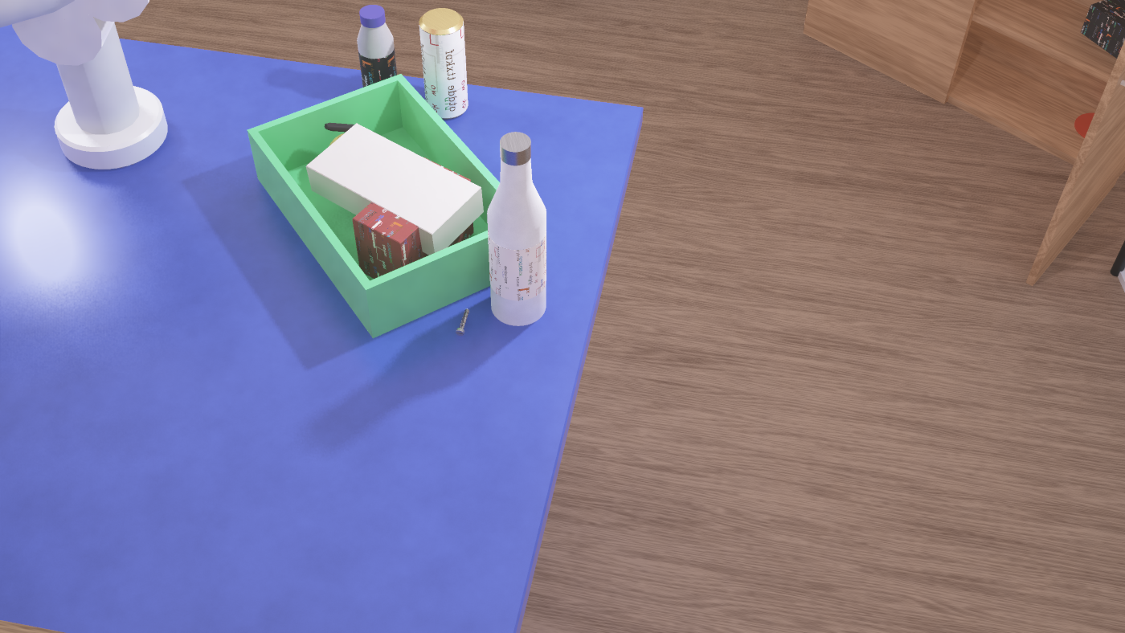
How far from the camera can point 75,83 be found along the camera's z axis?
1462mm

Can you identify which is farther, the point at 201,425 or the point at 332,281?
the point at 332,281

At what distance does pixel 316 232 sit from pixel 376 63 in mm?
287

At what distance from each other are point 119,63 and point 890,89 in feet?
5.73

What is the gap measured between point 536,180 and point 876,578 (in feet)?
2.78

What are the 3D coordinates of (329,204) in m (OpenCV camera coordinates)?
(-0.272, -0.131, 1.487)

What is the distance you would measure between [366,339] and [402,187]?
0.561 ft

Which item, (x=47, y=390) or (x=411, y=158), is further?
(x=411, y=158)

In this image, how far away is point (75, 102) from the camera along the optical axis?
4.883 ft

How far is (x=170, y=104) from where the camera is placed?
1.61 meters

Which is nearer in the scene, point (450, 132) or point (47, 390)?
point (47, 390)

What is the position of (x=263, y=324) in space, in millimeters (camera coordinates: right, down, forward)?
(-321, 9, 1363)

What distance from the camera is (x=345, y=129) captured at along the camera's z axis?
4.887ft

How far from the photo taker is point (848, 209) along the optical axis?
246.2 cm

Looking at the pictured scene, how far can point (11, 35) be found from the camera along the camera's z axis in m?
1.71

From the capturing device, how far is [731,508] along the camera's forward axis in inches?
78.57

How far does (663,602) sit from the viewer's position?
1.88m

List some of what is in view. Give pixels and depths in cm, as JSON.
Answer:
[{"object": "box", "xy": [396, 185], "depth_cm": 138.4}, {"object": "can", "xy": [443, 62], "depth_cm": 153.0}]
